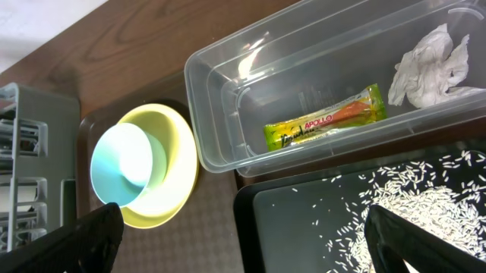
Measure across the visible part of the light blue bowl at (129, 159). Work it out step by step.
Actual size ~ 11.7 cm
Edge pixels: (92, 187), (156, 140)
Size in pixels = sqrt((156 - 92)**2 + (187 - 140)**2) = 79 px
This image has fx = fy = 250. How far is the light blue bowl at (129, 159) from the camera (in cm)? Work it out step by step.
Distance from the camera = focal length * actual size / size in pixels = 250 * 11.7 / 79 = 37.0 cm
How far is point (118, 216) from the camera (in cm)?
9.1
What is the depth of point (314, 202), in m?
0.29
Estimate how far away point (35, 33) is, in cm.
54.7
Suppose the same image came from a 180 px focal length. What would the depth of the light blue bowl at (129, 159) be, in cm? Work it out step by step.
Distance from the camera = focal length * actual size / size in pixels = 180 * 11.7 / 79 = 26.7 cm
